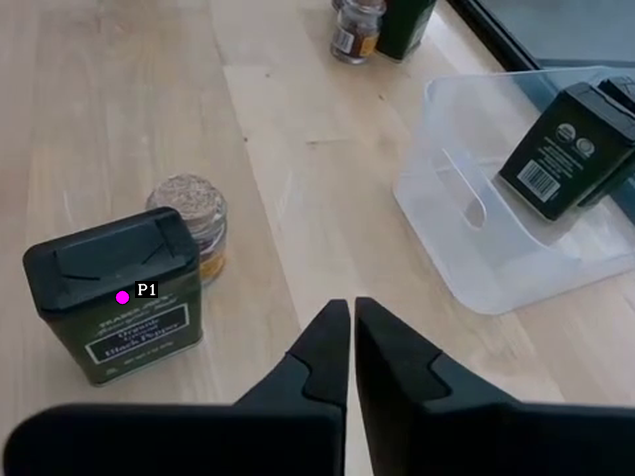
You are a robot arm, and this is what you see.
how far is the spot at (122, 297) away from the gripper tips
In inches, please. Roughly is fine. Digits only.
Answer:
4
